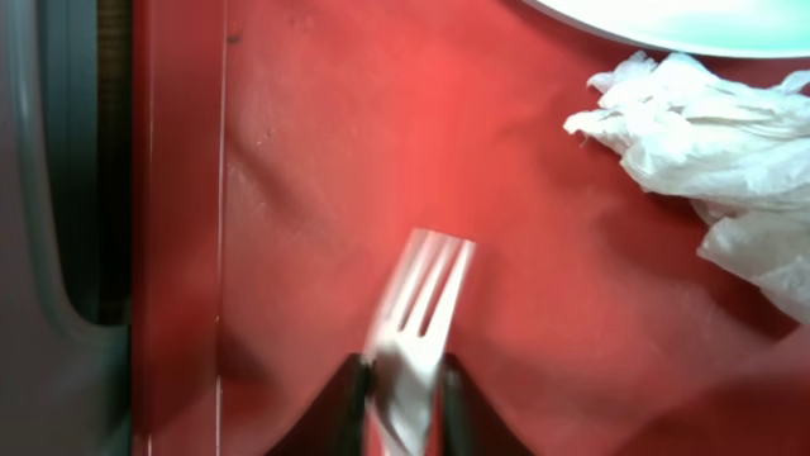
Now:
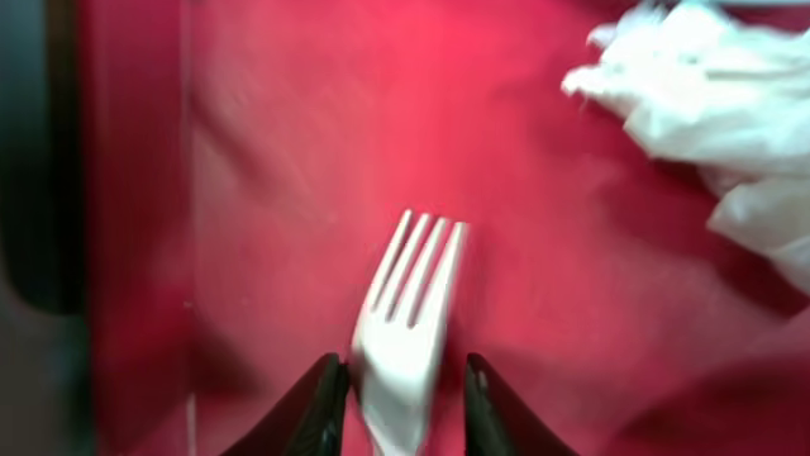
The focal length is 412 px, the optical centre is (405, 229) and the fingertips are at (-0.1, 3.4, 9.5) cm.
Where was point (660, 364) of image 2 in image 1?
[660, 379]
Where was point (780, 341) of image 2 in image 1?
[771, 360]
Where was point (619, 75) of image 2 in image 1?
[616, 118]
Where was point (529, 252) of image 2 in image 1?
[533, 271]
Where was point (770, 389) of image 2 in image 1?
[763, 406]
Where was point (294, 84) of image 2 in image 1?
[321, 120]
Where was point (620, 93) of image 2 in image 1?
[617, 133]
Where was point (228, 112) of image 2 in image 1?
[260, 145]
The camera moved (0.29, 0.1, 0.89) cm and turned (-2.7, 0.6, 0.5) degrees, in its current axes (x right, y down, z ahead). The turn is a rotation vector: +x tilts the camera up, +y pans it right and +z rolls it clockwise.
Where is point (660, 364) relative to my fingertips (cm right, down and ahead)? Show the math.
In image 1: (660, 379)
Lens distortion: small, but the parallax is too slight for a reliable depth
Estimated depth: about 9.8 cm
Right of the camera = (x - centre x) * depth / focal length = (660 - 405) * 9.8 / 412 = 6.1 cm
Down from the camera = (y - centre y) * depth / focal length = (364 - 229) * 9.8 / 412 = 3.2 cm
Offset = (right, down, depth) - fingertips = (6.1, 3.2, 9.8) - (-0.1, 3.4, 9.5) = (6.2, -0.2, 0.3) cm
Would closing now pinch that exact spot? no
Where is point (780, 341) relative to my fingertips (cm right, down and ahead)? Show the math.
In image 1: (771, 360)
Lens distortion: small
Corrected for the turn = (771, 360) rotated by (2.7, -0.6, -0.5) degrees = (760, 335)
Parallax in x = 760 - 780 = -20 px
Pixels from centre = 760 - 405 = 355 px
Depth = (focal length * move right - pixels from centre * move ahead) / parallax = (412 * 0.29 - 355 * 0.89) / (-20) = (119.48 - 315.95) / (-20) = -196.47 / (-20) = 9.8 cm
Right of the camera = (x - centre x) * depth / focal length = (780 - 405) * 9.8 / 412 = 8.9 cm
Down from the camera = (y - centre y) * depth / focal length = (341 - 229) * 9.8 / 412 = 2.7 cm
Offset = (right, down, depth) - fingertips = (8.9, 2.7, 9.8) - (-0.1, 3.4, 9.5) = (9.0, -0.7, 0.3) cm
Would closing now pinch that exact spot? no
